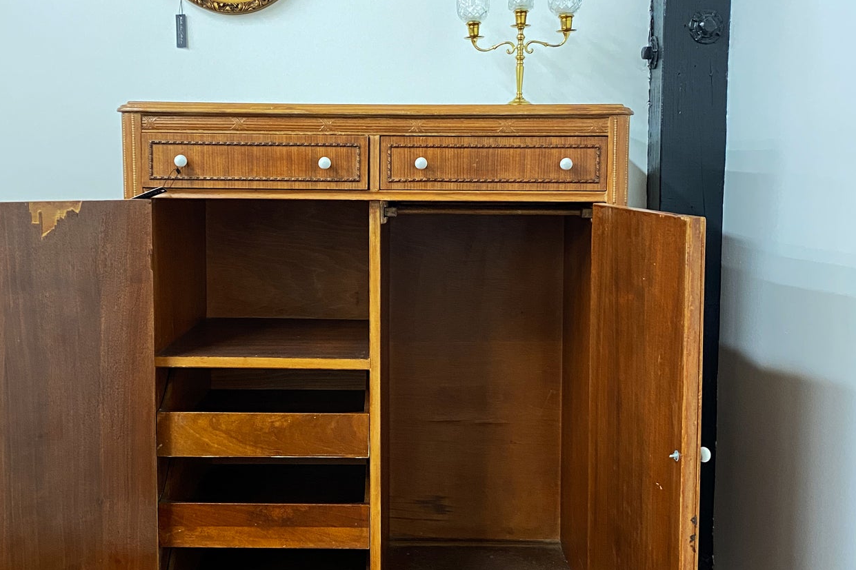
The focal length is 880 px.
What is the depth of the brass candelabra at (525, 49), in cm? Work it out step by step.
Endpoints: (467, 29), (573, 29)
Physical span ≈ 23.4 cm
Span in the image = 573 − 467 = 106 px
Distance from the camera = focal length × physical span ÷ span in the image = 880 × 23.4 ÷ 106 = 194.3 cm
